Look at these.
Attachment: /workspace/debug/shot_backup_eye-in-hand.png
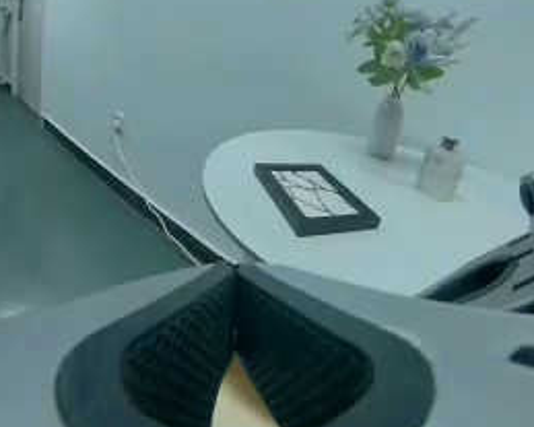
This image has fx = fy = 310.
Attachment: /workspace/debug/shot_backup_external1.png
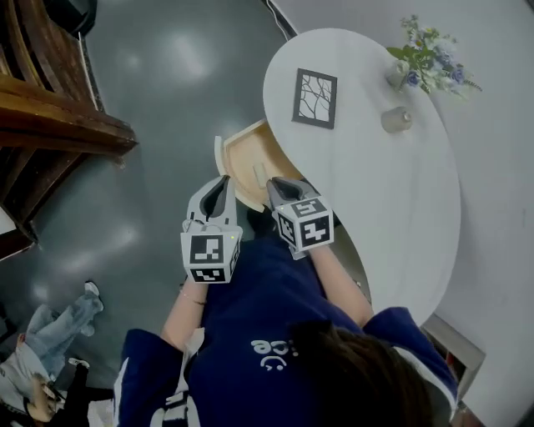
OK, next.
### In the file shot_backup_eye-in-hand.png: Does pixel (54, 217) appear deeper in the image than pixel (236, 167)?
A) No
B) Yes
B

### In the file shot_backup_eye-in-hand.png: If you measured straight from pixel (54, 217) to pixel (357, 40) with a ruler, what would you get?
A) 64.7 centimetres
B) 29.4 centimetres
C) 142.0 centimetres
C

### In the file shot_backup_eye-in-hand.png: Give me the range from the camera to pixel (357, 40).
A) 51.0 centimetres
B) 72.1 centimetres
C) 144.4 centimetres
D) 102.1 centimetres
A

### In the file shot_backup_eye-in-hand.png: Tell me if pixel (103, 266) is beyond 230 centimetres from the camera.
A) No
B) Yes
A

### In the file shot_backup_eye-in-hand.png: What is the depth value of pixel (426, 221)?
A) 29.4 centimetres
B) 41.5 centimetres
B

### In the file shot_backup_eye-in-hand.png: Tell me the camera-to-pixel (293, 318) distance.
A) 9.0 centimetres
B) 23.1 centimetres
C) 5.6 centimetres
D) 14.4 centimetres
A

